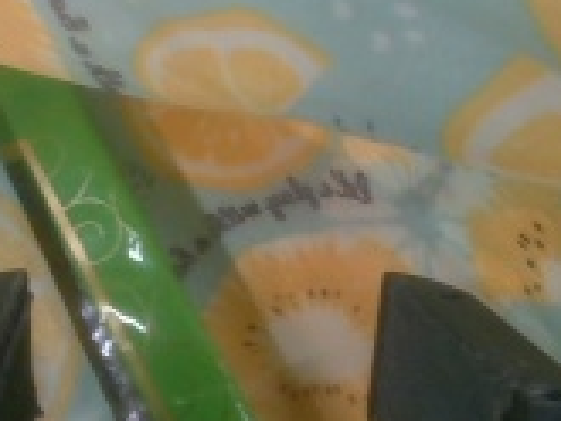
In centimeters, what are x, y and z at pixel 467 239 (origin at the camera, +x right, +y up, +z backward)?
(3.3, -0.6, -14.6)

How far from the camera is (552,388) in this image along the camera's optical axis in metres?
0.074

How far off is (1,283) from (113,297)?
0.038 m

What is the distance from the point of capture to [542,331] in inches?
5.11

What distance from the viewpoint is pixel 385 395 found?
0.318 feet

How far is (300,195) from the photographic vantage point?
0.149 metres

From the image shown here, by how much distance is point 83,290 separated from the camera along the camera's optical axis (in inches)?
4.88

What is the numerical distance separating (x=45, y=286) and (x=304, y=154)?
58 mm

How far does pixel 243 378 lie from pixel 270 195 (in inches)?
1.46

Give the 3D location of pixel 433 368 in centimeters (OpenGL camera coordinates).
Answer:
(1.7, -1.8, -8.8)

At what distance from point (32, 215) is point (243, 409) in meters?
0.051

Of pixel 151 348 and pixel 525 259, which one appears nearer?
pixel 151 348

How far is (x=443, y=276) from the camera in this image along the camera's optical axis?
0.142 meters

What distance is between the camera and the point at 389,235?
0.486ft

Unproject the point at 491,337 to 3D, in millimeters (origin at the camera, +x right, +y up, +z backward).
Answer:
(22, -14, -84)

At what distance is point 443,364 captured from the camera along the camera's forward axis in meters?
0.086

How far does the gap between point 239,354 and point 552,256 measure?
59mm

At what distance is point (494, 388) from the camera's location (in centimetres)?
7.7

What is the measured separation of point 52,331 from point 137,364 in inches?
0.61
